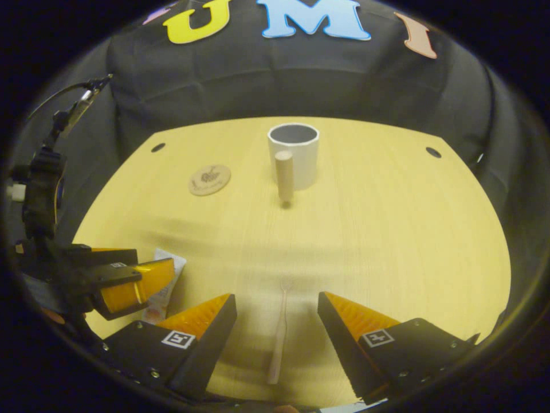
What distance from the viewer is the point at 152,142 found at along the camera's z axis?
0.530 m

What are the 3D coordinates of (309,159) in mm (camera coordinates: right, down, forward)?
(51, -81, 264)

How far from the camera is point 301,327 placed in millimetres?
166

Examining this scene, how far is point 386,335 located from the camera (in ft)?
0.184

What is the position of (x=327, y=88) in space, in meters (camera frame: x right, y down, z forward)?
(0.174, -0.459, 0.487)

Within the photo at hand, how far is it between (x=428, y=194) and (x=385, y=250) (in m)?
0.190

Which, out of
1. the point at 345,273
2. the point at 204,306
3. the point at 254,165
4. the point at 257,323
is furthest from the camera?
the point at 254,165

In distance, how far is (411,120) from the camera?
19.03 inches

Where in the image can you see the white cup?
(294, 149)

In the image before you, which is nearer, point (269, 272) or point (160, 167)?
point (269, 272)

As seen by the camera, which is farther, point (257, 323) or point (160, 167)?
point (160, 167)

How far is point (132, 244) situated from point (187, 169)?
223 millimetres

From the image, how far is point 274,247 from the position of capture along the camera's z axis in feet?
0.791

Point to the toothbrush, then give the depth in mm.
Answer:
(278, 338), 158 mm

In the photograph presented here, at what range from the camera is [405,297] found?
0.543 ft

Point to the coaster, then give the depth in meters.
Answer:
(209, 179), 0.341 meters

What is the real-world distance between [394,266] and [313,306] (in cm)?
12.5

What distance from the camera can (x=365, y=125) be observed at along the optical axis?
1.539 feet

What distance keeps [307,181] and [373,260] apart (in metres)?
0.173

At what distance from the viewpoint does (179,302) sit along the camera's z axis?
0.192 metres
